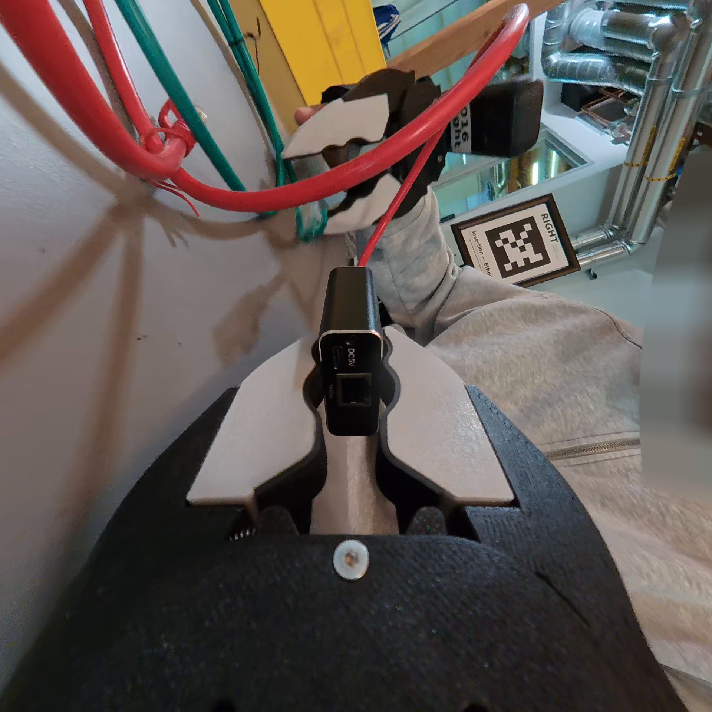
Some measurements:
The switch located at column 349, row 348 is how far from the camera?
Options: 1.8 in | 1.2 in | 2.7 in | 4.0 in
4.0 in
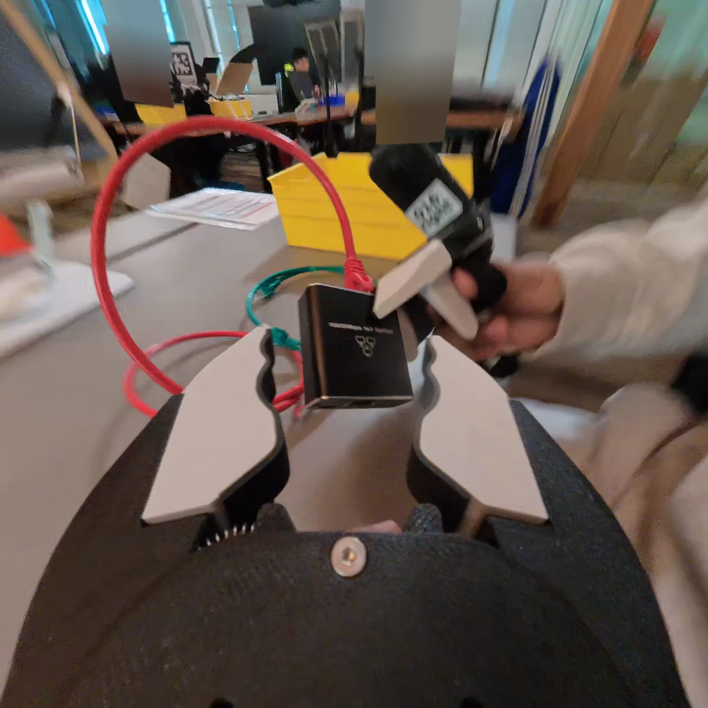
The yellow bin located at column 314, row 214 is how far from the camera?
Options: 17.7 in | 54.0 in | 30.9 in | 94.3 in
17.7 in
